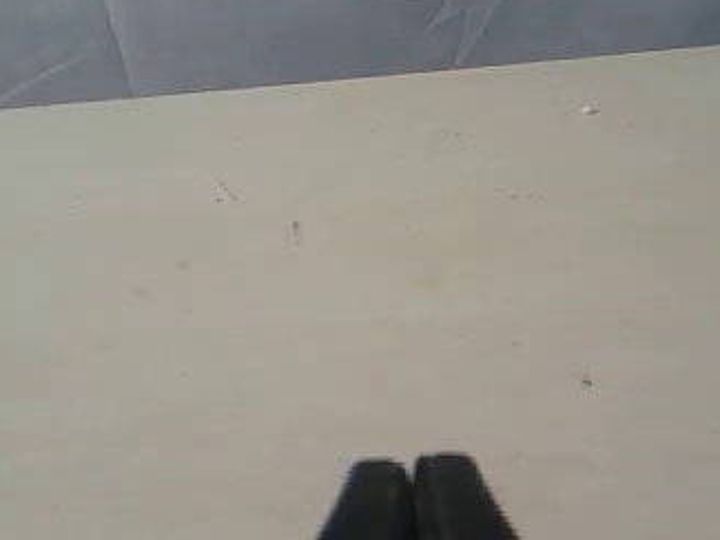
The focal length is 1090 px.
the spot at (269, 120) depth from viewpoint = 65.5 cm
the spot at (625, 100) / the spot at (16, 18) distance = 47.1 cm
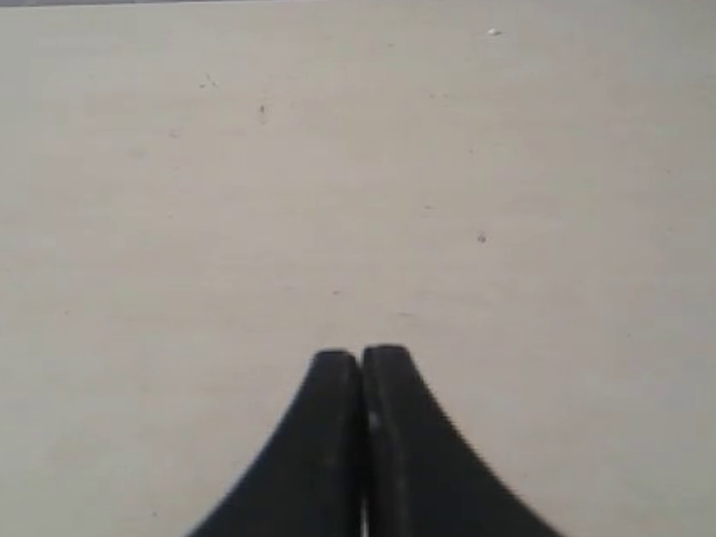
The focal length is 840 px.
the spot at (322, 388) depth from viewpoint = 10.4 cm
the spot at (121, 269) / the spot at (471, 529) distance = 36.0 cm
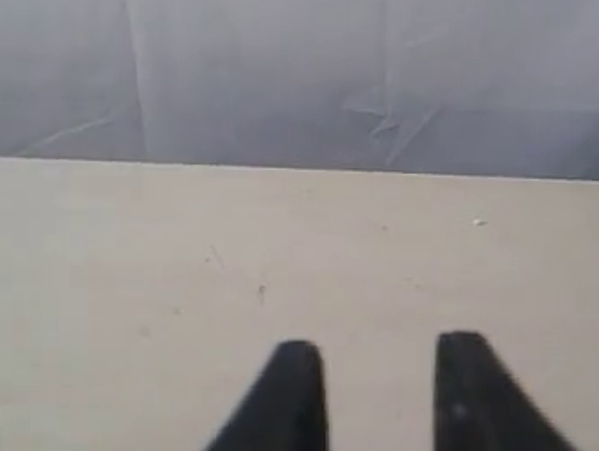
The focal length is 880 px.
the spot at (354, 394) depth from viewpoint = 52.8 cm
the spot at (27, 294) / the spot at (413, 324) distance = 26.2 cm
